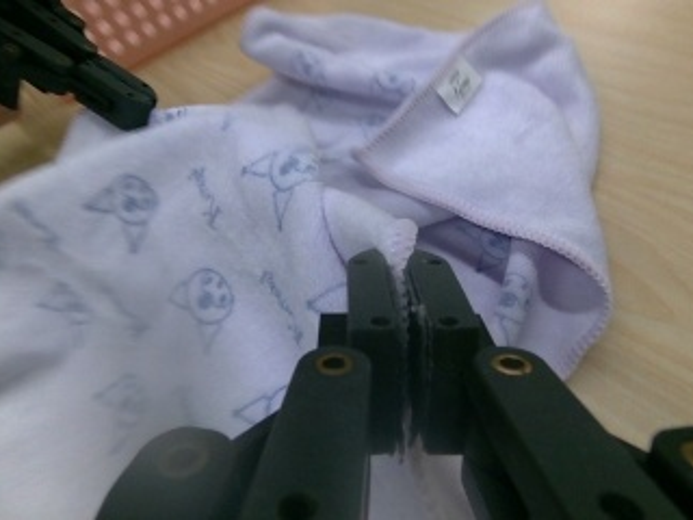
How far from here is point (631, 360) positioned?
0.538 feet

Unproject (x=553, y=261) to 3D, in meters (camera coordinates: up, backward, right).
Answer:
(0.000, -0.175, 0.078)

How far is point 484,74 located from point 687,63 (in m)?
0.12

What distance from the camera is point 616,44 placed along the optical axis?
275mm

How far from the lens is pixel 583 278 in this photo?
0.17m

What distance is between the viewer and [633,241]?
0.19 m

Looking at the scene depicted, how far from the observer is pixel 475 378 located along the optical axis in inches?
2.78

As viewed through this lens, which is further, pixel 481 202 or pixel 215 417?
pixel 481 202

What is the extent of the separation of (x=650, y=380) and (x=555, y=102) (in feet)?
0.45

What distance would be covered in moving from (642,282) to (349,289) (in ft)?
0.48

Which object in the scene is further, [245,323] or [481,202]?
[481,202]

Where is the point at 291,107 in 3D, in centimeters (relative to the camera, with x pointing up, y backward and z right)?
(9.5, -29.4, -3.4)

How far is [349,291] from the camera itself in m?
0.09

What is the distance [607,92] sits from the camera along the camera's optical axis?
0.25 metres

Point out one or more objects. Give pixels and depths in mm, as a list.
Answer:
- white tag (458, 85): 229 mm

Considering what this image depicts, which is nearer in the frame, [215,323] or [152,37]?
[215,323]

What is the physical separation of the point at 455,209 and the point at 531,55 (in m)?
0.11

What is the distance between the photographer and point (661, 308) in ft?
0.57
